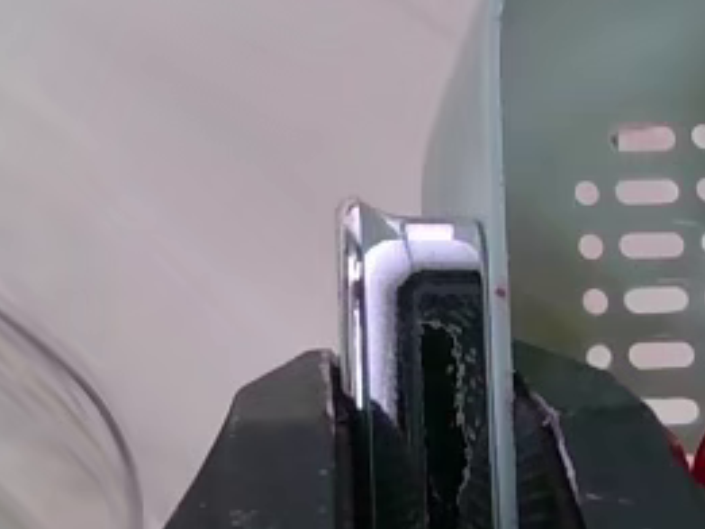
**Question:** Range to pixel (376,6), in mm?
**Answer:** The camera is 323 millimeters from pixel (376,6).

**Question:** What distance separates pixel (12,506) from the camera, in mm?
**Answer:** 241 millimeters, roughly.

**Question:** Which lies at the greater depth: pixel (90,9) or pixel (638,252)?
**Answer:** It would be pixel (90,9).

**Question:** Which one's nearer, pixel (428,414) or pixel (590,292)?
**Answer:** Pixel (428,414) is nearer the lens.

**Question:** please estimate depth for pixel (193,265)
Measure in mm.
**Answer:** Looks like 275 millimeters.

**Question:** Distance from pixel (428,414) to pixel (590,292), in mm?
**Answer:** Around 60 millimeters.

